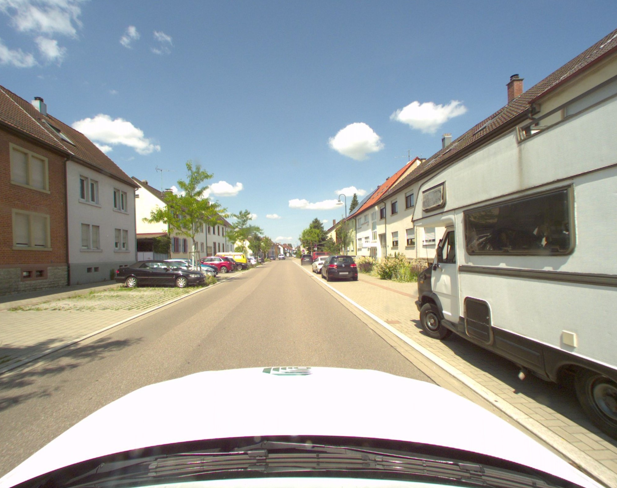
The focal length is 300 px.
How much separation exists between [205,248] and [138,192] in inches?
607

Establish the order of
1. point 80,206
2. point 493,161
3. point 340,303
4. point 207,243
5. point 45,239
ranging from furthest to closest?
point 207,243 → point 80,206 → point 45,239 → point 340,303 → point 493,161

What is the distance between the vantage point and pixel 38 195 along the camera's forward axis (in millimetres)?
13605

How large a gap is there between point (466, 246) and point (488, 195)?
738 millimetres

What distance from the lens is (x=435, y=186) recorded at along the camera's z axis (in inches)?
190

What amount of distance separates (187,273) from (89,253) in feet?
25.3

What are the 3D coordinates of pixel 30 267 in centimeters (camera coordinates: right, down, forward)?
(-1314, 110, 1289)

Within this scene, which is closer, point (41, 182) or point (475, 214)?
point (475, 214)

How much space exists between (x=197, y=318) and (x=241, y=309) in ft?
4.46

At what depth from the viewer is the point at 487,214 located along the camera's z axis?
13.7 feet

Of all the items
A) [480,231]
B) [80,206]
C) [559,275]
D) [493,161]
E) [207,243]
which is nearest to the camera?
[559,275]

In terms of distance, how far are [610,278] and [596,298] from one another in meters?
0.18

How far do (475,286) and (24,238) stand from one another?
17.8 m

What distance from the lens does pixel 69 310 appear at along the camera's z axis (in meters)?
8.52

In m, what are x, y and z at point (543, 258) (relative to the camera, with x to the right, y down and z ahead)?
(2.12, 0.13, 2.92)

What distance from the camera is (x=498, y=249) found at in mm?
3944

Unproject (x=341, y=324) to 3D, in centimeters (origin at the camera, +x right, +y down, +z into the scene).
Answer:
(69, 174, 659)

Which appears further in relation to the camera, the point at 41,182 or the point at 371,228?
the point at 371,228

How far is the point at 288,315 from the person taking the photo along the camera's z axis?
7.41 metres

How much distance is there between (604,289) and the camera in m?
2.39

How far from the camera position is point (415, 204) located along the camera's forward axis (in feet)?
18.2

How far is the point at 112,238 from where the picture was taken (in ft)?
64.9

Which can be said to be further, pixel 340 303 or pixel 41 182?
pixel 41 182
